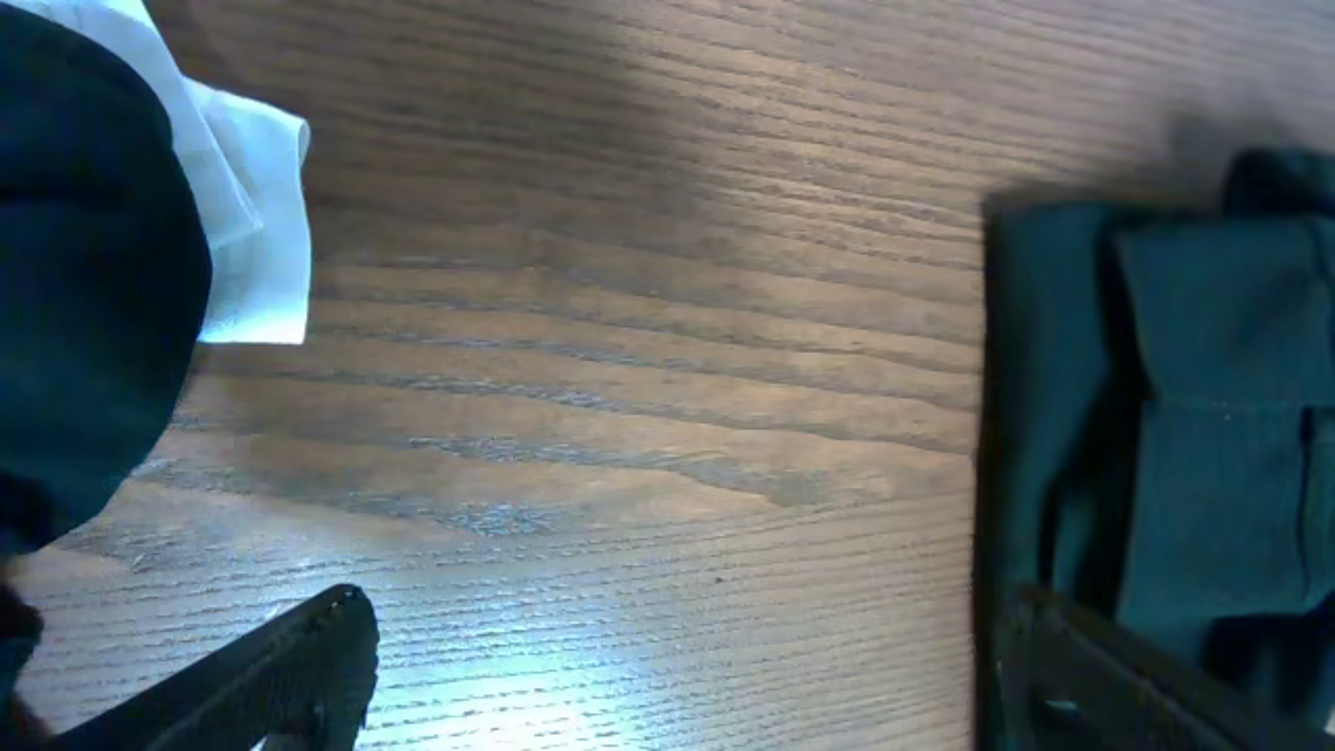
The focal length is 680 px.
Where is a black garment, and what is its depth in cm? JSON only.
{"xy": [105, 251], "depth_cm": 11.4}
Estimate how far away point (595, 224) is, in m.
0.186
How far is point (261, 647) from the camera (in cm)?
7.3
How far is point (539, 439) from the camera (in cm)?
18.1
